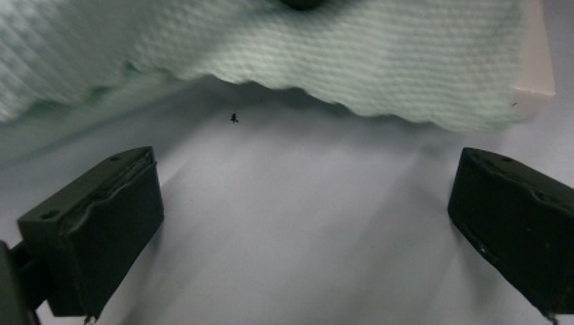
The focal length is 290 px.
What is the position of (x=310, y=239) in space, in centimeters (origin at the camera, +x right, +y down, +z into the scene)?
(0.7, 2.4, 9.2)

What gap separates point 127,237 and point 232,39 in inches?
2.38

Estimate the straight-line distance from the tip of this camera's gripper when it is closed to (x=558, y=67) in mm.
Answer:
111

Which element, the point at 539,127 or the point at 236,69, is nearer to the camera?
the point at 236,69

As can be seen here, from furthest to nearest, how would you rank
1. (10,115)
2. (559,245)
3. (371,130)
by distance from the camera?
(371,130) > (10,115) > (559,245)

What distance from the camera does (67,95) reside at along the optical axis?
3.15 inches

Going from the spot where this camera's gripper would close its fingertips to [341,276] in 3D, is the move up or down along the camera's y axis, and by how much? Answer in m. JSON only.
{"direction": "down", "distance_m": 0.032}

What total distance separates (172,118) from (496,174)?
0.101 meters

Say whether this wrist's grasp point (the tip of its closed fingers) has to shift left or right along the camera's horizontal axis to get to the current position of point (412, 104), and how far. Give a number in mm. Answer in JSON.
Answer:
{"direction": "right", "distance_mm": 28}

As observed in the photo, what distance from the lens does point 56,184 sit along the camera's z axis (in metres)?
0.097

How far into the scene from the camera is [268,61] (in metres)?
0.087

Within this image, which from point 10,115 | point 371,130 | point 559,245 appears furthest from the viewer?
point 371,130

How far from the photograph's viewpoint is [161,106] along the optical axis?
11.0 cm

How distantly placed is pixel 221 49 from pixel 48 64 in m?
0.043

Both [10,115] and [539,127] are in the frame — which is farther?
[539,127]

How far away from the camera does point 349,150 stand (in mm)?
104

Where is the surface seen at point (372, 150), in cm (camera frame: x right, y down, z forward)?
(3.0, -0.4, 10.4)

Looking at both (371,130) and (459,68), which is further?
(371,130)

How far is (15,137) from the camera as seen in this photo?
10.0 centimetres

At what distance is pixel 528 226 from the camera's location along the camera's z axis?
0.063 m

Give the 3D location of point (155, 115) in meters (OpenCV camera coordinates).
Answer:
(-0.049, -0.017, 0.108)

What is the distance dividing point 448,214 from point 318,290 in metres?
0.049

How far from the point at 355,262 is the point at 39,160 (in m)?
0.111

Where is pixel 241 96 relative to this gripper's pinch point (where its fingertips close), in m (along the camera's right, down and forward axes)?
(-0.027, -0.027, 0.001)

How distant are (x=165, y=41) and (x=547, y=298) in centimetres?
11.0

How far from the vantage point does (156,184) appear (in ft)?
0.261

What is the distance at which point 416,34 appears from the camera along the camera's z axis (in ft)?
0.261
